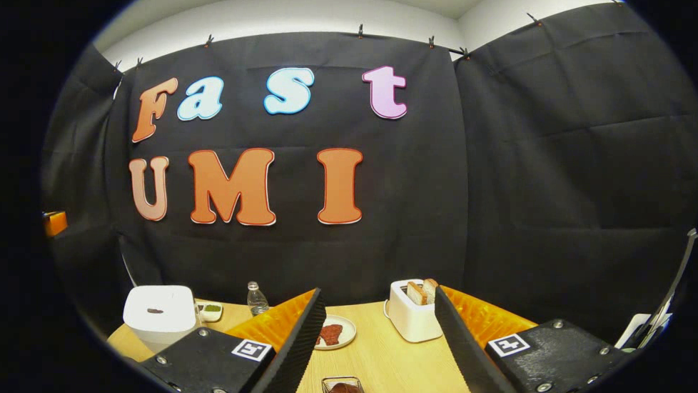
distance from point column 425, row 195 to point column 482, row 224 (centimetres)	28.9
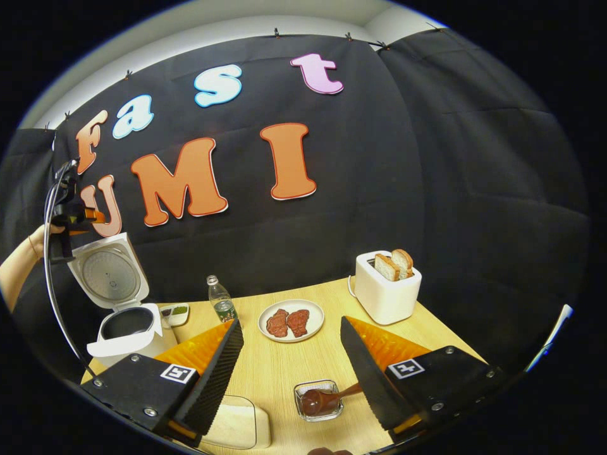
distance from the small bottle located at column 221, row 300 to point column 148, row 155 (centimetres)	62.8
